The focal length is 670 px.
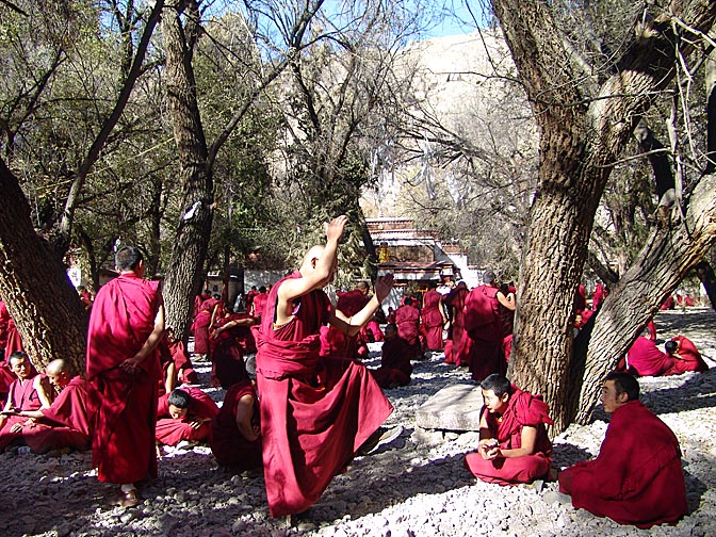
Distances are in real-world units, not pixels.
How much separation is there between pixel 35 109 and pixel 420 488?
9.53 meters

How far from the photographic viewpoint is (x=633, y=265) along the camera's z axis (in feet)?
18.6

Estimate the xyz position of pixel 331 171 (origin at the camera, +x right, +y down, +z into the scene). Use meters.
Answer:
(-0.69, -2.57, 17.56)

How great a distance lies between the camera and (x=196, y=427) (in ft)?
17.8

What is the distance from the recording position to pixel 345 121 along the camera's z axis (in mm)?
16922

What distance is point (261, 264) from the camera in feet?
97.7

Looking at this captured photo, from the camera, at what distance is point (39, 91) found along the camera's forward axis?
33.2 feet

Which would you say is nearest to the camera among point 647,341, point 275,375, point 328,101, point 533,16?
point 275,375

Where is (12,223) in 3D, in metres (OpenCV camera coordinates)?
(-2.73, -0.36, 5.26)

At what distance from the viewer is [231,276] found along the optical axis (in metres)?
27.1

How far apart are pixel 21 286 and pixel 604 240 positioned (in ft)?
51.0

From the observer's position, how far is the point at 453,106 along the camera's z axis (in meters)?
27.2

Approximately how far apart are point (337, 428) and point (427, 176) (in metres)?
7.01

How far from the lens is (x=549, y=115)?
17.5 ft

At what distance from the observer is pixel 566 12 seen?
29.4 feet

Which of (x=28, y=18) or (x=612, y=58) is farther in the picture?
(x=28, y=18)

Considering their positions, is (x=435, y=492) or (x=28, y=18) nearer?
(x=435, y=492)

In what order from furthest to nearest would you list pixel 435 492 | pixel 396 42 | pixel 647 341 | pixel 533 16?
pixel 396 42 > pixel 647 341 > pixel 533 16 > pixel 435 492

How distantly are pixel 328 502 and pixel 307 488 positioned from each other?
1.93 ft

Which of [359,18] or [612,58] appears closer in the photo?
[612,58]

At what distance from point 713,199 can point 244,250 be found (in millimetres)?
22392

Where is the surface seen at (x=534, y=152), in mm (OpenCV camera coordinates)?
(3523, -2310, 13328)

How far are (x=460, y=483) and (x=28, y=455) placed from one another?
133 inches
